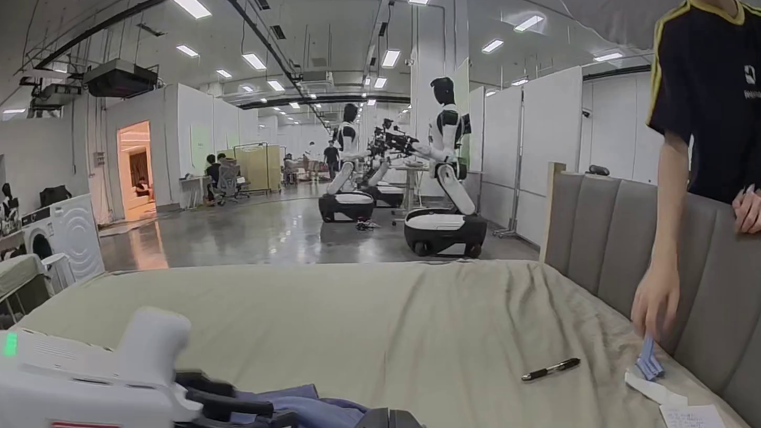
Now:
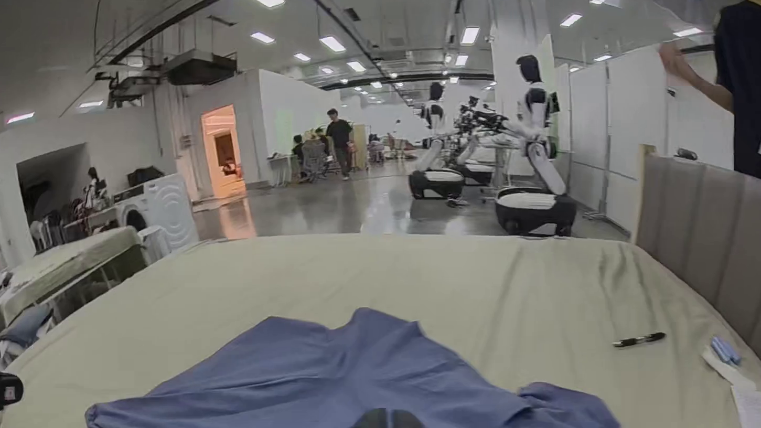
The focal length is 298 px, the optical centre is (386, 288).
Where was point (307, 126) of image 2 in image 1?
[222, 146]
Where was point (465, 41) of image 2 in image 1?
[385, 63]
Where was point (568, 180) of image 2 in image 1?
[478, 199]
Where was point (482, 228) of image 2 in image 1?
[391, 251]
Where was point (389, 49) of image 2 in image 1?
[310, 69]
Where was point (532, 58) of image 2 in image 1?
[447, 80]
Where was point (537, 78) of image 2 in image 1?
[451, 101]
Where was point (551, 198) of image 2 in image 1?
[460, 218]
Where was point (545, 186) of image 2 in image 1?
[454, 207]
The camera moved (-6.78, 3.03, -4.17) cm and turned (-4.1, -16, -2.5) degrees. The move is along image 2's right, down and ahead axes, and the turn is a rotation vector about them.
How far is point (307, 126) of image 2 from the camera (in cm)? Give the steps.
Same point in image 1: (222, 146)
Lens distortion: too large to triangulate
Estimated depth: about 739.6 cm
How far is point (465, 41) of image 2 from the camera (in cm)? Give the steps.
Same point in image 1: (385, 63)
Lens distortion: too large to triangulate
Estimated depth: about 545.4 cm
